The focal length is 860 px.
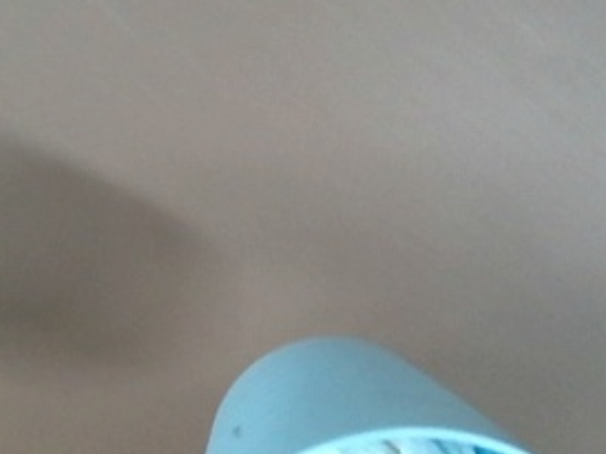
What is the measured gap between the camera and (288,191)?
0.970ft

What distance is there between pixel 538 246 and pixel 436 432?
0.167 metres

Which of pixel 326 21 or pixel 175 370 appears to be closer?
pixel 326 21

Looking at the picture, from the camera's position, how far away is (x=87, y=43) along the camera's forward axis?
0.898 ft

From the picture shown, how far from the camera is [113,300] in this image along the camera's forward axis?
0.970 feet

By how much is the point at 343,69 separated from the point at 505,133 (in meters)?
0.061

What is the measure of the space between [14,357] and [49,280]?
0.032 m

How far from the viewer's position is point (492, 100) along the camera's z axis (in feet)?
0.980

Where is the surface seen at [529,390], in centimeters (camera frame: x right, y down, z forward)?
(8.6, 6.3, 32.9)

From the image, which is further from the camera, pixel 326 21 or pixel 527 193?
pixel 527 193

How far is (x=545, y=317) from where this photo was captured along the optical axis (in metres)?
0.322

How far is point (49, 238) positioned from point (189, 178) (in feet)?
0.169

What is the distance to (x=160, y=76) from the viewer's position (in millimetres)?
280

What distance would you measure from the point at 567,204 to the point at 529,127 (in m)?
0.032

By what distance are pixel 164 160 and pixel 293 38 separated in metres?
0.058

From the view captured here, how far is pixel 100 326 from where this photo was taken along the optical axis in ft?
0.975

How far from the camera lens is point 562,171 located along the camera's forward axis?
0.309m

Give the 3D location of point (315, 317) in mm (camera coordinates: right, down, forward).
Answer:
(4, 33, 309)

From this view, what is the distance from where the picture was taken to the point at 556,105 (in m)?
0.303

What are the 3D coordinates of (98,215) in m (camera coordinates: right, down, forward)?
(-0.069, -0.004, 0.288)

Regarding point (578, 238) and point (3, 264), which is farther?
point (578, 238)
